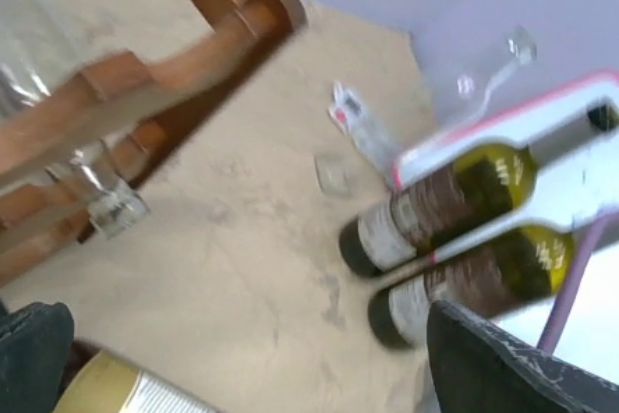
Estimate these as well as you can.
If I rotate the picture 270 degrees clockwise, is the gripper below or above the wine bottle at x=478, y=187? Below.
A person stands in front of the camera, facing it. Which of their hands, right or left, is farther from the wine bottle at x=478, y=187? Right.
